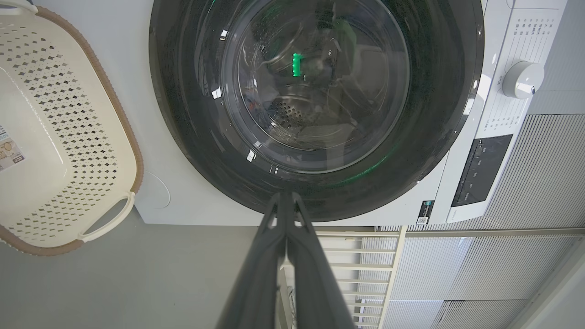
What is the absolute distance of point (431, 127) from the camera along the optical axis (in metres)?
0.319

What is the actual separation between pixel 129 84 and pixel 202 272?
27.56 inches

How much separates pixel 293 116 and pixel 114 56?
29.4cm

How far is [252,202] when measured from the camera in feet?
1.332

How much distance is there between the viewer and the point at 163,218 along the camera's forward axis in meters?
0.509

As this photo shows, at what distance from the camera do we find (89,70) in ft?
1.030

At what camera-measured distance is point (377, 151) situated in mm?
362

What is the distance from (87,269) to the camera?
0.402 metres

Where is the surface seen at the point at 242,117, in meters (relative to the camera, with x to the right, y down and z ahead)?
(-0.085, -0.074, 0.388)

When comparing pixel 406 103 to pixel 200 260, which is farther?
pixel 200 260

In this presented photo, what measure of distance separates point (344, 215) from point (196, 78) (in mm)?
324

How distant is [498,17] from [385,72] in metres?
0.143

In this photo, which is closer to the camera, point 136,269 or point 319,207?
point 319,207

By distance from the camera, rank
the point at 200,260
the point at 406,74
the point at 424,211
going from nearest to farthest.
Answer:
the point at 406,74, the point at 424,211, the point at 200,260

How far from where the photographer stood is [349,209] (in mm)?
388

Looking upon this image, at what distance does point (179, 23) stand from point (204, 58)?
0.049 m

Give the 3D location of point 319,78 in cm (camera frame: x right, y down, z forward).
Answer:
(4.4, -13.0, 35.7)

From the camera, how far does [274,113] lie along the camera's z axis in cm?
38.9

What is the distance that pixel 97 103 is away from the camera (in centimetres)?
34.0

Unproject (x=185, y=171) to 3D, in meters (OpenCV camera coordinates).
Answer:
(-0.205, 0.022, 0.432)

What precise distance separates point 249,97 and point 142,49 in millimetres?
170

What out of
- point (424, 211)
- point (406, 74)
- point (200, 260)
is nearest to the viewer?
point (406, 74)
